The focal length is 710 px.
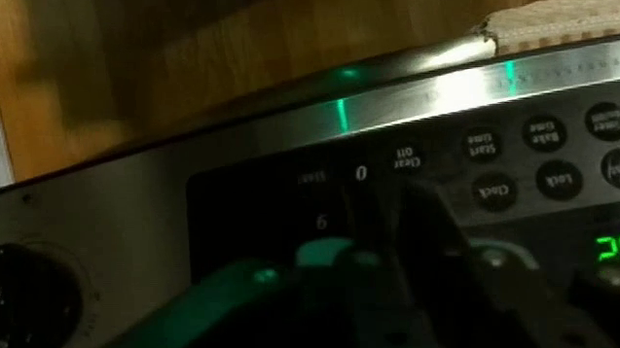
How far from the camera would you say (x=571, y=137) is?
0.993ft

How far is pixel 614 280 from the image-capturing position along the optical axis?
122 mm

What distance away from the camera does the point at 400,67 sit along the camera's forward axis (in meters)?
0.355

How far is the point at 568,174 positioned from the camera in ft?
0.975

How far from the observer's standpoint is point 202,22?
1179mm

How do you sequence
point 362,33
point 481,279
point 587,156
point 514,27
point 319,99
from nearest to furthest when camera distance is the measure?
point 481,279
point 587,156
point 319,99
point 514,27
point 362,33

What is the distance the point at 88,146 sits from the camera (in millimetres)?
1215

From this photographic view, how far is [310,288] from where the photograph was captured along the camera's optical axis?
0.127 m

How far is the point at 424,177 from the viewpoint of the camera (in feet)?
0.998

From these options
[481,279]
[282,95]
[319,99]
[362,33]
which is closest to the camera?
[481,279]

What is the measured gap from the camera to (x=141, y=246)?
12.20 inches

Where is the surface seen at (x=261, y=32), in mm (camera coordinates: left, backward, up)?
(82, -1177, 235)

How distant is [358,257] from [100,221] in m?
0.214

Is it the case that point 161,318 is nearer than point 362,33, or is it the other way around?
point 161,318

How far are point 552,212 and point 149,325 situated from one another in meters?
0.221

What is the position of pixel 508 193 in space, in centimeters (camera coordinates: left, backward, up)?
(-8.0, -29.7, -0.8)

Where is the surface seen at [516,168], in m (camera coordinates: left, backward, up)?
(-0.084, -0.301, 0.002)

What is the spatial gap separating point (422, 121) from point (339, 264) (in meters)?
0.194

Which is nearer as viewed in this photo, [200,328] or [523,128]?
[200,328]

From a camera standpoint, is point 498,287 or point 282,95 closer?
point 498,287

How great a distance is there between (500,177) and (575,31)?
0.187m

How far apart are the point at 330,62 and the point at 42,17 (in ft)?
1.647
